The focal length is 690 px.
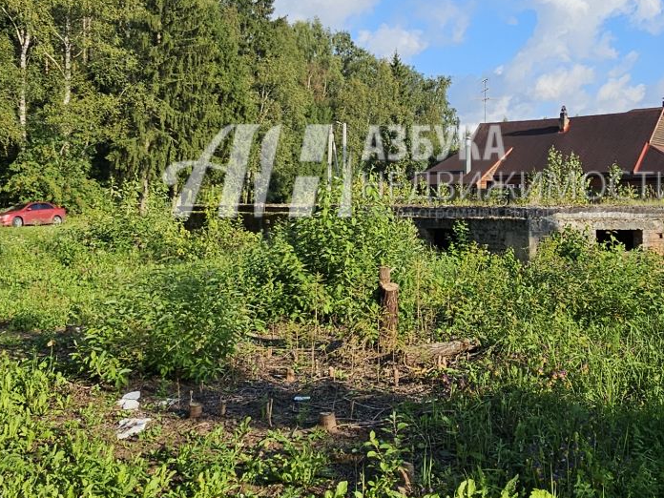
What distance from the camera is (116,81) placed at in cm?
2796

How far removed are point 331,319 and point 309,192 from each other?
14.1ft

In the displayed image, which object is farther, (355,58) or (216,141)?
(355,58)

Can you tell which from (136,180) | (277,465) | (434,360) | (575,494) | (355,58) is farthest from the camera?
(355,58)

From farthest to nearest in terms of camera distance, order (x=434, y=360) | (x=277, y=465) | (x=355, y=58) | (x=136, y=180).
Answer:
(x=355, y=58) > (x=136, y=180) > (x=434, y=360) > (x=277, y=465)

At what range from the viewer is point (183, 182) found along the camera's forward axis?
2555 cm

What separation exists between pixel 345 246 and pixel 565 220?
3.10 meters

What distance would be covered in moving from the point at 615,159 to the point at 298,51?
2139 cm

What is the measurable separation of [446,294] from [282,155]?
27.2m

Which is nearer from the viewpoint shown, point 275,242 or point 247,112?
point 275,242

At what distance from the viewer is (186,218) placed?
45.3 feet

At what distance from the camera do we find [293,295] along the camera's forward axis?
23.1ft

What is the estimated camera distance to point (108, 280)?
9395 mm

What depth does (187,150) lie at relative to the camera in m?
27.7

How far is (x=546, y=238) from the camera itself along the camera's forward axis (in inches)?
335

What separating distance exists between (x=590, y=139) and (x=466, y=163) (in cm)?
612

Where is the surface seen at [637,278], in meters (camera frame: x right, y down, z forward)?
(2.94, 0.26, 6.34)

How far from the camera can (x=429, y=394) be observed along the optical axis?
15.3 ft

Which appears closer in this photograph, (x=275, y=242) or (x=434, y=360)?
(x=434, y=360)

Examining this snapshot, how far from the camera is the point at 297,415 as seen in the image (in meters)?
4.40

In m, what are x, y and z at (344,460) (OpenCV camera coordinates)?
(0.10, 1.05, 3.70)

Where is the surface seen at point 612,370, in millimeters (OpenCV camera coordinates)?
(1756, 738, 4208)

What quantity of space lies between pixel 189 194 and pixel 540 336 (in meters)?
16.3
